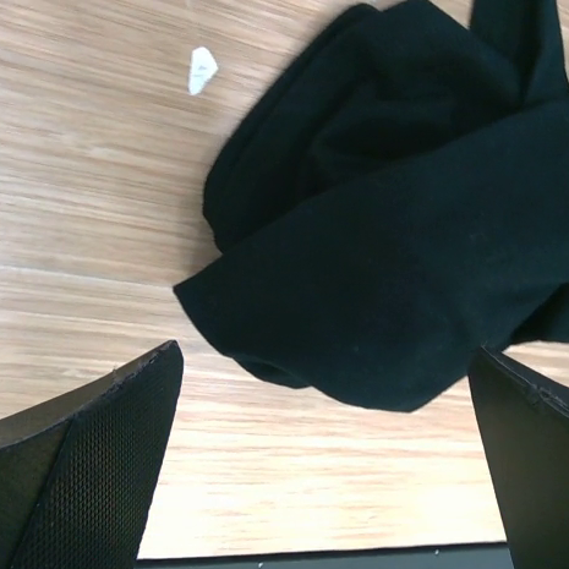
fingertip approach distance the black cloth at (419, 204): 50 mm
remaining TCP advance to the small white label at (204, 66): 94 mm
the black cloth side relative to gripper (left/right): right
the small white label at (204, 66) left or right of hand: left
